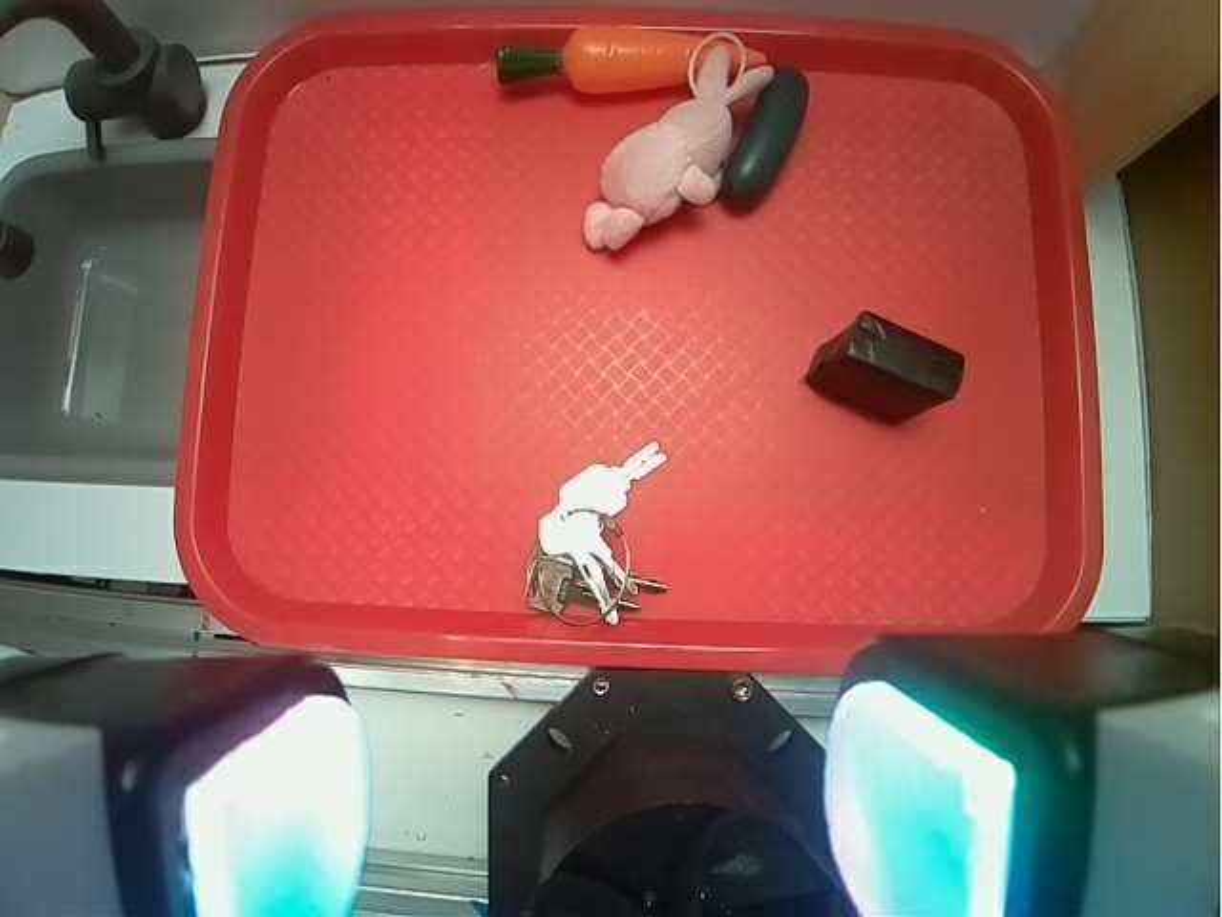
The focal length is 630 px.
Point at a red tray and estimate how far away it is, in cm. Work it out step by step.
Location: (382, 478)
Endpoints: (195, 326), (1094, 352)
Apparent size = sqrt((1094 - 195)^2 + (352 - 326)^2) = 899 px
True size ≈ 45.6 cm
Depth = focal length * true size / apparent size = 630 * 45.6 / 899 = 32.0 cm
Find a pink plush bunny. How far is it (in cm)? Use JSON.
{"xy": [665, 159], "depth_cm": 28.1}
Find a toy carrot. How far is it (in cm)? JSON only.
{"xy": [621, 62], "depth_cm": 31.2}
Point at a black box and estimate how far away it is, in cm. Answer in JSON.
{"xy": [884, 367], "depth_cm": 27.2}
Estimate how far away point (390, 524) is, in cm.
31.0
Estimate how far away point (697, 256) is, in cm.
32.1
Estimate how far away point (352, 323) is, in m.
0.319
